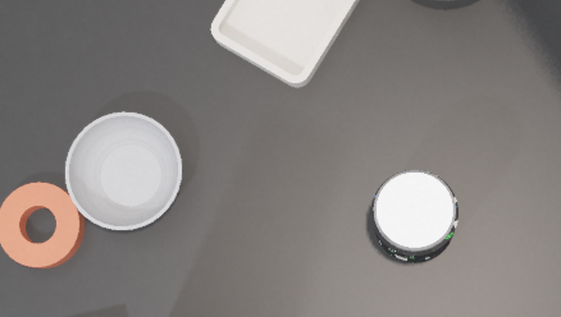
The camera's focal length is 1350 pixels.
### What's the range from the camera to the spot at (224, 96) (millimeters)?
The distance between the lens and the spot at (224, 96) is 1130 millimetres.

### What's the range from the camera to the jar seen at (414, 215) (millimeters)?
The distance between the lens and the jar seen at (414, 215) is 989 millimetres.

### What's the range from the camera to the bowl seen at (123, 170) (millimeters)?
The distance between the lens and the bowl seen at (123, 170) is 1125 millimetres.

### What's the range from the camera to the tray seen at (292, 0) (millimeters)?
The distance between the lens and the tray seen at (292, 0) is 1132 millimetres.

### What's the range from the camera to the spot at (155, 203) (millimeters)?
The distance between the lens and the spot at (155, 203) is 1113 millimetres.

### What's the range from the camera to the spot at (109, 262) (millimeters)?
The distance between the lens and the spot at (109, 262) is 1119 millimetres.

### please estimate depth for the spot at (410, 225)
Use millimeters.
The range from the camera to the spot at (410, 225) is 988 millimetres.

